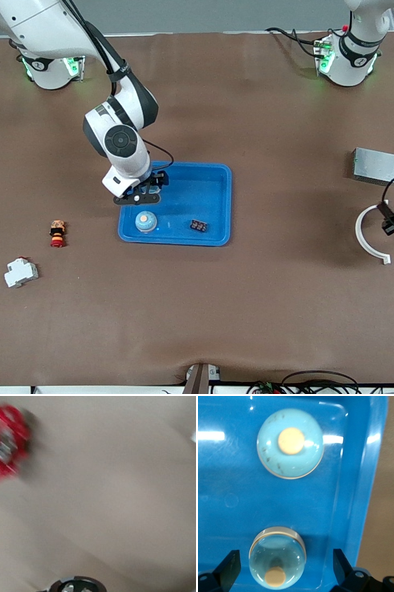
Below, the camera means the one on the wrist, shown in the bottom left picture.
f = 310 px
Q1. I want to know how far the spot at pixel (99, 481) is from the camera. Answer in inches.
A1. 8.8 in

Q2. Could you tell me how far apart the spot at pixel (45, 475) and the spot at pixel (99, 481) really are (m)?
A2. 0.041 m

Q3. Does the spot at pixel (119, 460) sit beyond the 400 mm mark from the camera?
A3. no

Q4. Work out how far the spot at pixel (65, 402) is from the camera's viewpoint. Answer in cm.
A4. 21.2 cm

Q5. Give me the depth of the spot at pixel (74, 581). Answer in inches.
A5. 6.4 in

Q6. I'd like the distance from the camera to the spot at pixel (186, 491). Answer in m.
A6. 0.210 m

